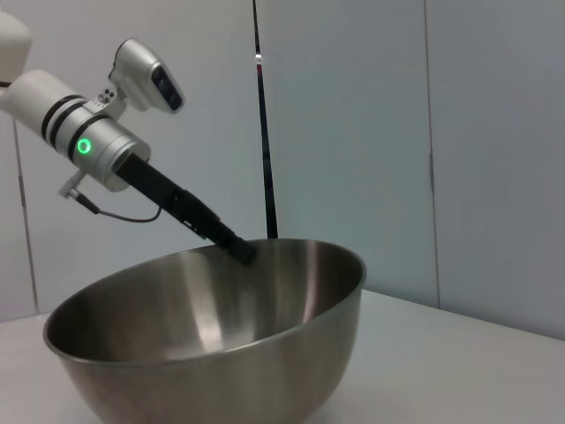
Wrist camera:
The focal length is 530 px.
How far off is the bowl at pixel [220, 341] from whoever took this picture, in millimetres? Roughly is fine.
491 mm

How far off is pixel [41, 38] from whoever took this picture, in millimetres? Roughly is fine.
778 mm

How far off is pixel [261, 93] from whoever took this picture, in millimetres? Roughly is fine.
986 mm

